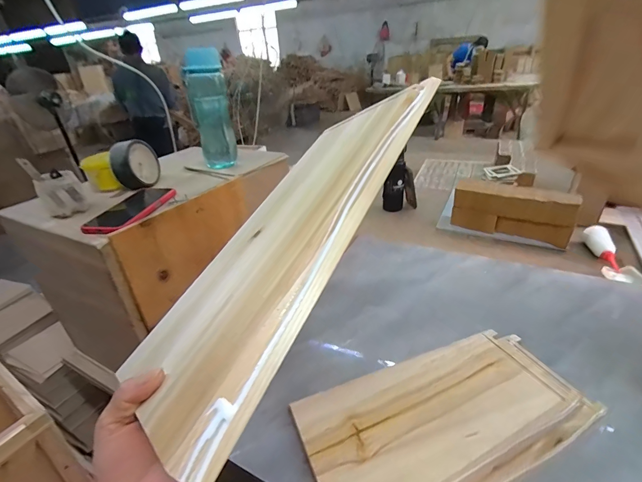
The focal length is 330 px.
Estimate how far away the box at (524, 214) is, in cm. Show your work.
Edge pixels: (453, 197), (576, 223)
Real size ≈ 41.7 cm
Apparent size = √((576 - 453)² + (223 - 197)²) = 126 px
Distance from the camera = focal length · real size / apparent size = 330 · 41.7 / 126 = 109.2 cm
